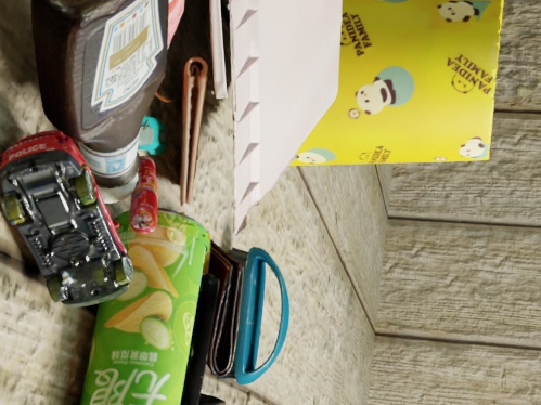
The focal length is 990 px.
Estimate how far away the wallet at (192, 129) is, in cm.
80.5
